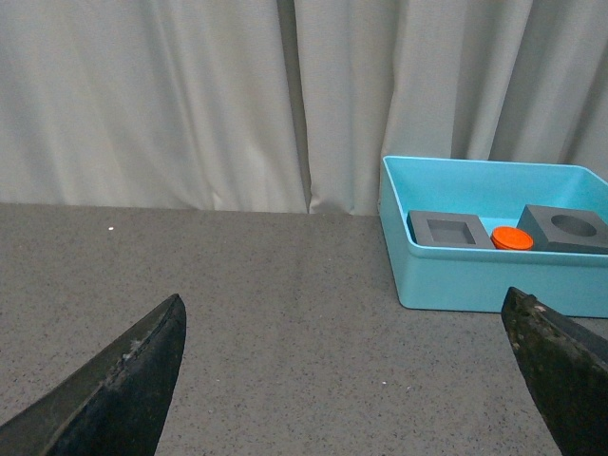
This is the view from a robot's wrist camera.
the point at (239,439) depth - 33 cm.
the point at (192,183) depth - 63 cm.
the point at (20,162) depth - 62 cm.
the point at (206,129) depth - 58 cm.
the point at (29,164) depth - 62 cm.
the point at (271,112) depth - 56 cm.
